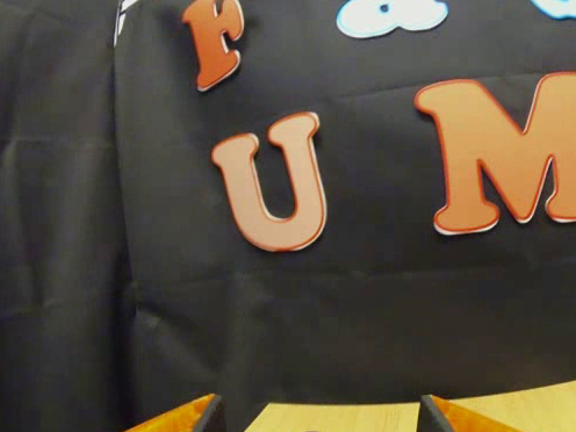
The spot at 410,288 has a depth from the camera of 0.64 m.
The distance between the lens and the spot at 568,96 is 0.51 m.
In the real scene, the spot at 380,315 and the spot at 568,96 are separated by 0.60 m, point to point.
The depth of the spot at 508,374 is 0.56 m.
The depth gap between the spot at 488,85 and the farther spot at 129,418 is 0.18 m.
